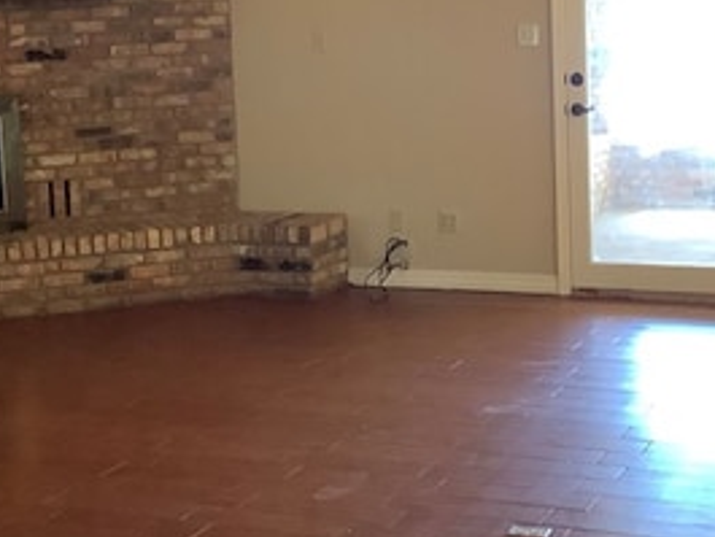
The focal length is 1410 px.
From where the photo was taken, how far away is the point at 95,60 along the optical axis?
6.91m

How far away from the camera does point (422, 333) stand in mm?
6018

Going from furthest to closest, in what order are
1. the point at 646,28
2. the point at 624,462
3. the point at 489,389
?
the point at 646,28 → the point at 489,389 → the point at 624,462

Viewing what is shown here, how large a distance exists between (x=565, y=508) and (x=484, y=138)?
10.1 ft

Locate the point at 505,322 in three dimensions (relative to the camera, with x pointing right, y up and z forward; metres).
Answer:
(0.64, -0.23, 6.18)

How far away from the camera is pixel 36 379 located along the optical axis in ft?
18.2

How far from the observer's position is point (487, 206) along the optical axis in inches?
267

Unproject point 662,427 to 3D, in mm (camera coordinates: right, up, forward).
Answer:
(988, -511, 4651)

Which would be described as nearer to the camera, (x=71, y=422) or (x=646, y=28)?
(x=71, y=422)

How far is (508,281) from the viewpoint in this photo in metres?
6.82

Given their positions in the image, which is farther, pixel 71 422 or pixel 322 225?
pixel 322 225

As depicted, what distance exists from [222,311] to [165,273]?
48cm

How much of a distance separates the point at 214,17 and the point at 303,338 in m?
1.95

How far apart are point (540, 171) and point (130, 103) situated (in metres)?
2.07

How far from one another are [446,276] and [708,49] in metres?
1.67

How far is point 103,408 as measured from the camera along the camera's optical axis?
509cm

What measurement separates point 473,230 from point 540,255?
35 cm

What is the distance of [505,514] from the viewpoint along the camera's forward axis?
393 centimetres

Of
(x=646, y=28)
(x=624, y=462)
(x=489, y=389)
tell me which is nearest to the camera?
(x=624, y=462)

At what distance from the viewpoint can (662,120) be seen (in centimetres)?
641

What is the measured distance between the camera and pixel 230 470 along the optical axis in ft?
14.3

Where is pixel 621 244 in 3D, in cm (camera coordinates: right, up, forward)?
(123, 12, 658)
